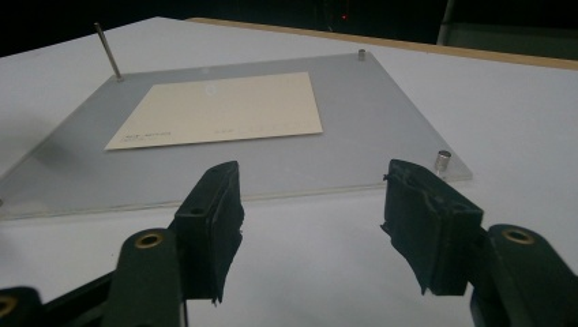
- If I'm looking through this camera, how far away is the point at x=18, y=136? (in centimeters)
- 27 cm
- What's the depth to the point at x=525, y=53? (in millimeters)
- 1380 mm
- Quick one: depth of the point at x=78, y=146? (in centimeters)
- 25 cm
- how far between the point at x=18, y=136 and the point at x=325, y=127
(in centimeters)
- 28 cm
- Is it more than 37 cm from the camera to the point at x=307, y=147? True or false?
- False
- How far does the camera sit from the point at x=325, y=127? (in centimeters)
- 25 cm
